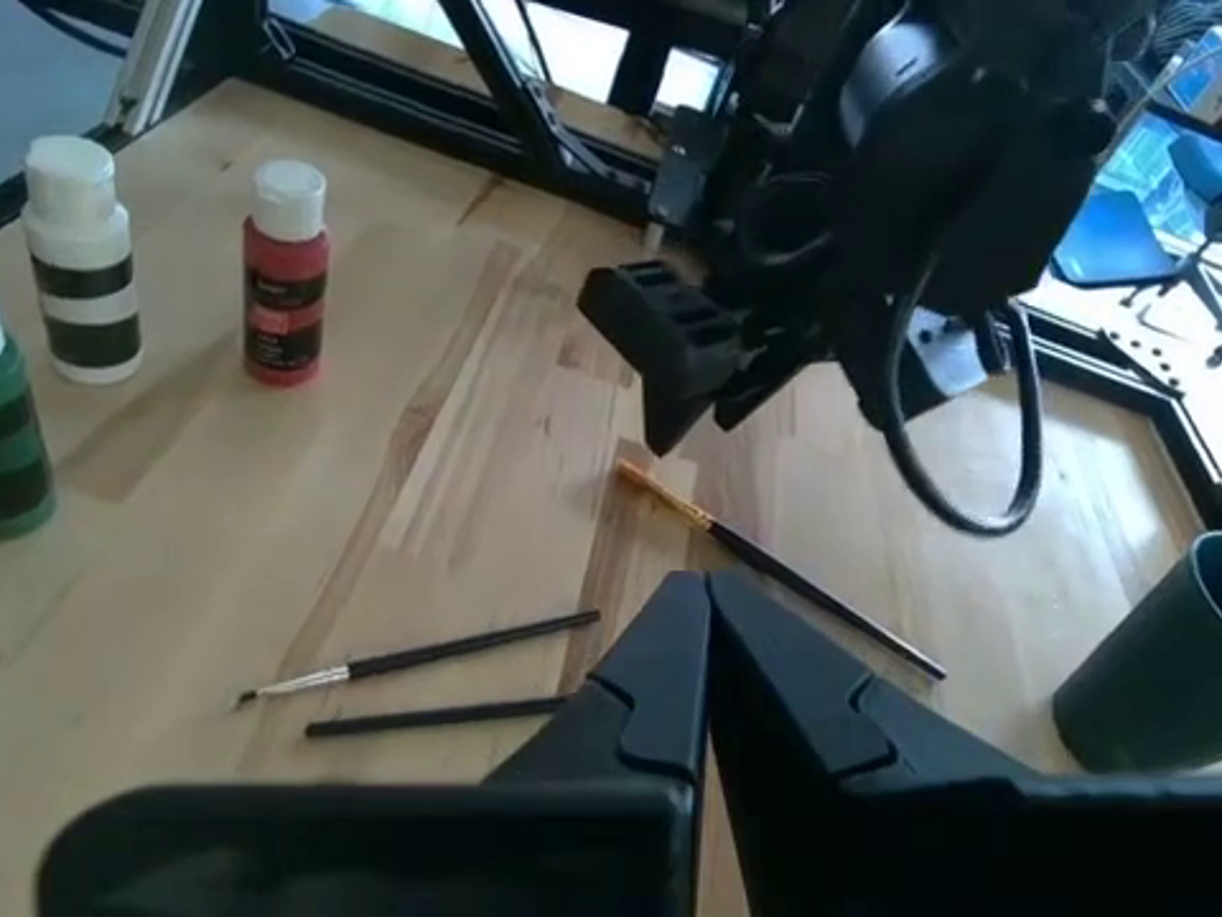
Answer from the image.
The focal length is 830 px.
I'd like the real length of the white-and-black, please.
Around 3.9 inches.
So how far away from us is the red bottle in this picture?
Around 13.3 inches.
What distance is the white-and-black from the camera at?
Around 12.0 inches.
